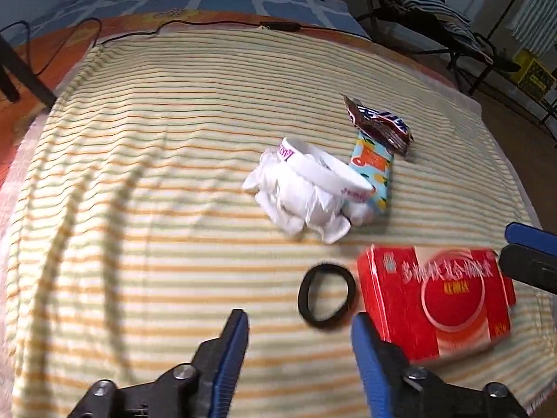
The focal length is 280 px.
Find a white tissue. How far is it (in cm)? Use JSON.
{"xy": [290, 199], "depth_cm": 16.8}
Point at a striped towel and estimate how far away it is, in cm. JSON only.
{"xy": [139, 239], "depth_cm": 15.2}
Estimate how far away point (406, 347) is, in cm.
14.6
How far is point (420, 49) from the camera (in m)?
1.422
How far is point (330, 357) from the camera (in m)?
0.154
